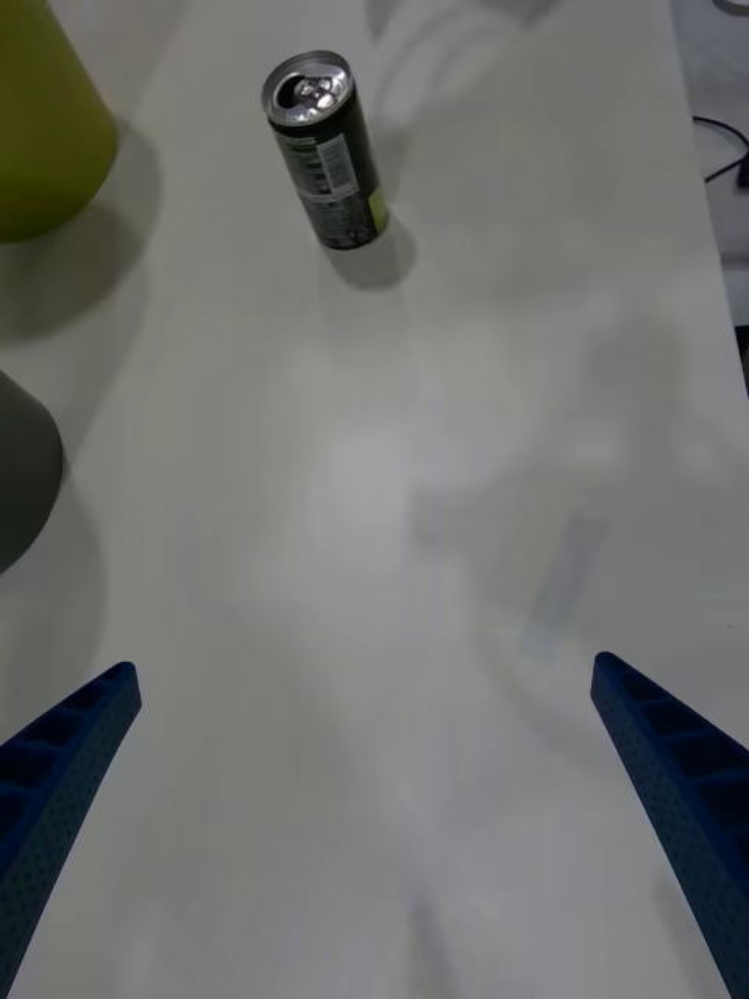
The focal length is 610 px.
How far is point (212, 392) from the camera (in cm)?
41.0
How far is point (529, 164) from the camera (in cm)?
41.1
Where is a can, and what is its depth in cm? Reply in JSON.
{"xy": [315, 113], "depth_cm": 31.7}
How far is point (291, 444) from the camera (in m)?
0.386
